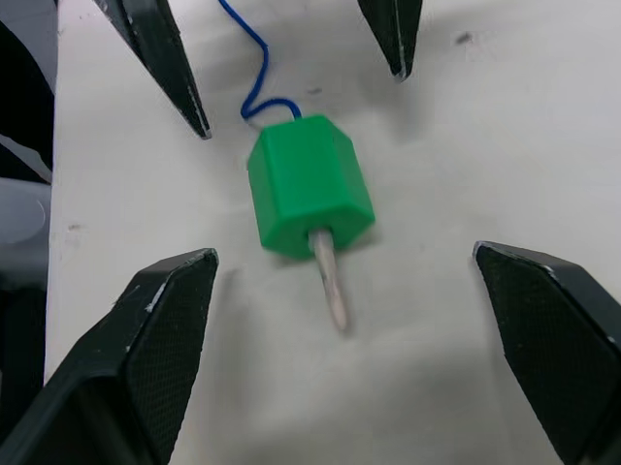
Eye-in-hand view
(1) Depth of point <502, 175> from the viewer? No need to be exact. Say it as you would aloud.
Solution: one hundred fifteen millimetres
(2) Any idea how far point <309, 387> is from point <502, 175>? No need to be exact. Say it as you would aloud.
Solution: eighty-three millimetres
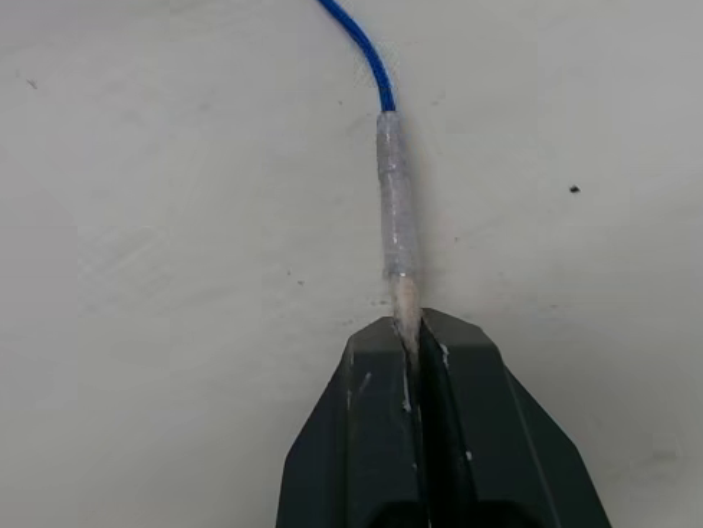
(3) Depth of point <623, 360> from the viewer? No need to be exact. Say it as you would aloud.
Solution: one hundred millimetres
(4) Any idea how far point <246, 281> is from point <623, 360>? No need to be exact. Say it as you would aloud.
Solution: seventy millimetres
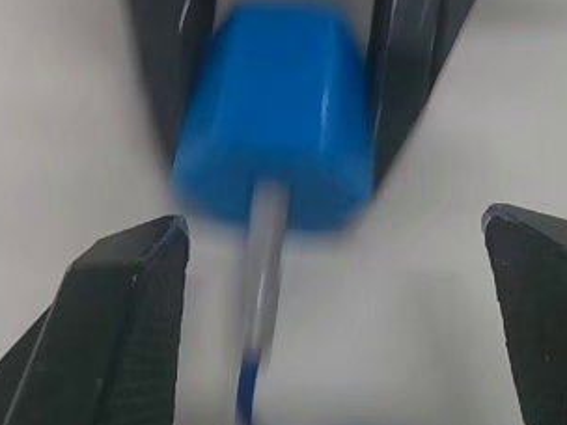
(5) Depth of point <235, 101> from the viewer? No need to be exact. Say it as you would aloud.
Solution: one hundred twelve millimetres
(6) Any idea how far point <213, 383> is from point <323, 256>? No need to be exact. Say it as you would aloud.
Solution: twenty-eight millimetres
